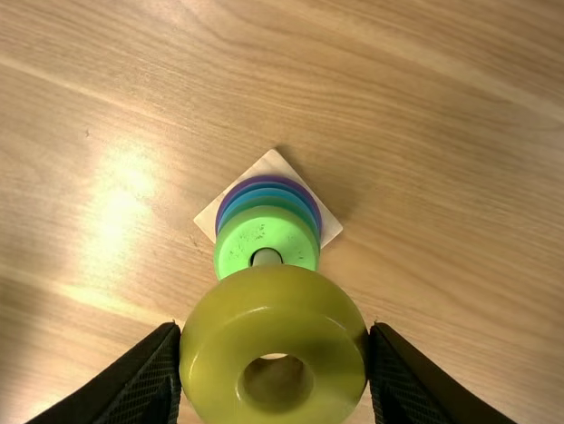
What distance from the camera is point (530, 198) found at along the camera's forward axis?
29.7 centimetres

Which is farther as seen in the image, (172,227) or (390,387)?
(172,227)

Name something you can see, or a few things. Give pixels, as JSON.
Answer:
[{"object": "peg", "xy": [267, 257]}, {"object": "light green ring", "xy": [231, 244]}]

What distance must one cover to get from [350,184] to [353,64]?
93 millimetres

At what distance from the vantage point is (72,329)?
0.300 m

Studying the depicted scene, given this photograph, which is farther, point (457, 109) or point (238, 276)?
point (457, 109)

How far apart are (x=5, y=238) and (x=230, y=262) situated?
0.764ft

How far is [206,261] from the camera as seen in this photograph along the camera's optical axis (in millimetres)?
294

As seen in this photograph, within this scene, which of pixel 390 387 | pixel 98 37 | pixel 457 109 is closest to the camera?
pixel 390 387

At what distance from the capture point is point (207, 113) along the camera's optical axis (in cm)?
27.3

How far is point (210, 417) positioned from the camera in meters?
0.086

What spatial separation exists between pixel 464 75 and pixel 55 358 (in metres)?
0.418

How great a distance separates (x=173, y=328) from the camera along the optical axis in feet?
0.292

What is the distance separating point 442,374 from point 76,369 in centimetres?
34.1

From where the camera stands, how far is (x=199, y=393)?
0.276ft

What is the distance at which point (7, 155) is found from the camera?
0.272m

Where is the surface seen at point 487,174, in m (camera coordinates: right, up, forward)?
(0.169, 0.031, 0.292)

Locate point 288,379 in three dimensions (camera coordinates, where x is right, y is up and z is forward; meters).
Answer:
(0.002, -0.045, 0.093)
